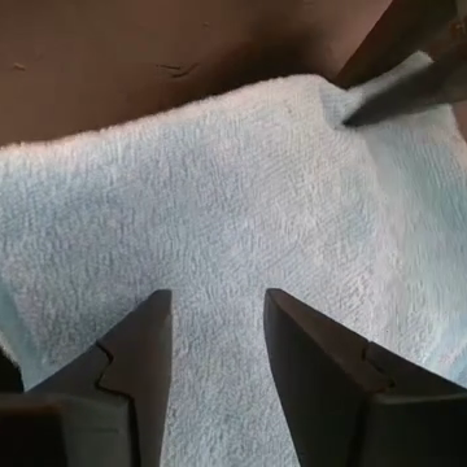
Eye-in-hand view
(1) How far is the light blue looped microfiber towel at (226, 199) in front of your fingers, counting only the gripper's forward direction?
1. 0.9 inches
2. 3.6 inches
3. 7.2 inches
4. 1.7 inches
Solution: 4. 1.7 inches
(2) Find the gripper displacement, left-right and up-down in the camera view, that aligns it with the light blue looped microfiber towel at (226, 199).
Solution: Right by 0.2 inches, up by 0.7 inches
